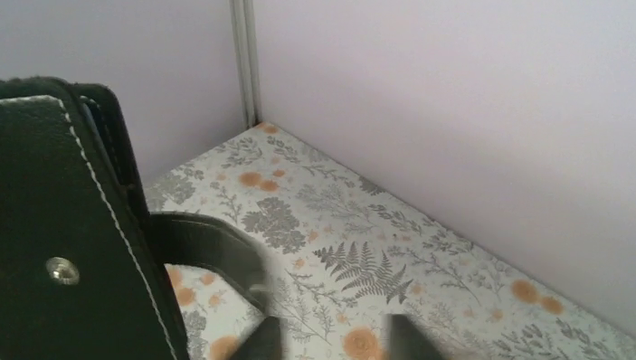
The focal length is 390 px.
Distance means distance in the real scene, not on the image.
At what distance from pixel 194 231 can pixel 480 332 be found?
0.508 metres

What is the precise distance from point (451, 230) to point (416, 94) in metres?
0.239

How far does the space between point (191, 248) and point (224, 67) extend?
70.7 centimetres

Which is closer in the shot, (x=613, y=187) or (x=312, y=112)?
(x=613, y=187)

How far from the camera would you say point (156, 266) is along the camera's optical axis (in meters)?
0.109

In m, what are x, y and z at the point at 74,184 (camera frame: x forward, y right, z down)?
(0.093, -0.057, 0.001)

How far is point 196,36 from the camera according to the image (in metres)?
0.695

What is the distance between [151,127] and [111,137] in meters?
0.667

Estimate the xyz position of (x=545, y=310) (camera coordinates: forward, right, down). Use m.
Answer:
(0.537, 0.328, 0.189)

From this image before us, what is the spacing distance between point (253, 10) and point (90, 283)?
70.8 centimetres

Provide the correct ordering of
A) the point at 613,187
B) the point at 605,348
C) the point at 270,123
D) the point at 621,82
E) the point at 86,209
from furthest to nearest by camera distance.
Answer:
1. the point at 270,123
2. the point at 605,348
3. the point at 613,187
4. the point at 621,82
5. the point at 86,209

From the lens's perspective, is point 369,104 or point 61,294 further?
point 369,104

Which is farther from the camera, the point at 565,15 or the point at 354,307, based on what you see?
the point at 354,307

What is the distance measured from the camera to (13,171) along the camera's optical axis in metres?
0.092

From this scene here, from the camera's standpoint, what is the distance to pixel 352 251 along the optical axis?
609 millimetres

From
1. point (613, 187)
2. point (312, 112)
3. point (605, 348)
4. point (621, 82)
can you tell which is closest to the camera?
point (621, 82)

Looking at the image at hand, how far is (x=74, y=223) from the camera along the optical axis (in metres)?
0.099

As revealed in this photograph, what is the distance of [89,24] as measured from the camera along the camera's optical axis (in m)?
0.562

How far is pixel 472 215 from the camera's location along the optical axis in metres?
0.606

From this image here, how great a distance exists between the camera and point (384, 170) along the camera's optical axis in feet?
2.288

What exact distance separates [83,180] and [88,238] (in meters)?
0.018

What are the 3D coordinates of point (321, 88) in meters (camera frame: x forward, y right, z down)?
(0.706, 0.007, -0.164)

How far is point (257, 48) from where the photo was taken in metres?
0.775
